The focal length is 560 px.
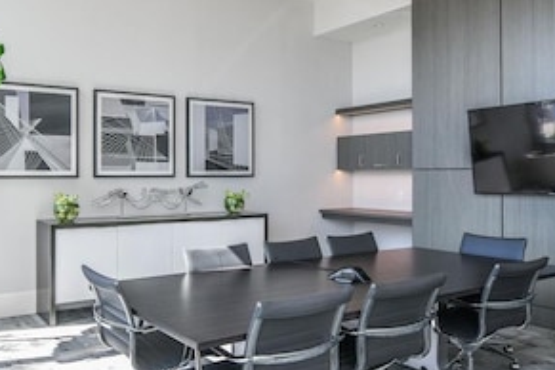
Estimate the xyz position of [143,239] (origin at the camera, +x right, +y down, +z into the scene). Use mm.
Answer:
(-1318, 529, 5392)

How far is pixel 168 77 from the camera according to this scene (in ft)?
20.1

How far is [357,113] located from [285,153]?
1.17 m

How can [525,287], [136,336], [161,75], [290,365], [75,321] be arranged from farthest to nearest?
[161,75], [75,321], [525,287], [136,336], [290,365]

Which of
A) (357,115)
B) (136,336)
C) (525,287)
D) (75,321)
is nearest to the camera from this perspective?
(136,336)

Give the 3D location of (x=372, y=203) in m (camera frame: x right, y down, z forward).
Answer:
(1.22, 0.23, 7.59)

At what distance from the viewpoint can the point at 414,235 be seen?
6305mm

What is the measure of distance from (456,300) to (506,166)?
7.40 ft

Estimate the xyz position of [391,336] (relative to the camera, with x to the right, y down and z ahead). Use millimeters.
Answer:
(532, 721, 2775)

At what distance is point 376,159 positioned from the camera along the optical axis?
23.5ft

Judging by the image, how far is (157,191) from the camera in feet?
19.8

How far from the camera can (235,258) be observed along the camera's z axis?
3851 mm

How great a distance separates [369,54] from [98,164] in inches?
157

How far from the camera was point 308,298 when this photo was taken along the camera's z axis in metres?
2.27

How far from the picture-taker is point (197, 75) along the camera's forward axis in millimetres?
6352

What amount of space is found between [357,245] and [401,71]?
3341 millimetres

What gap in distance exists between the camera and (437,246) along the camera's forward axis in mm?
6063

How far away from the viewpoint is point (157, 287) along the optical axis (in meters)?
3.11

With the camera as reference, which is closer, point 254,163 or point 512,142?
point 512,142

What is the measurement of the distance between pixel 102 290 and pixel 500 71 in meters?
4.32

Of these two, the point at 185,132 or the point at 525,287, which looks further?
the point at 185,132

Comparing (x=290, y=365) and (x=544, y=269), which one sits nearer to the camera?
(x=290, y=365)

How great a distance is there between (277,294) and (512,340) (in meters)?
2.76
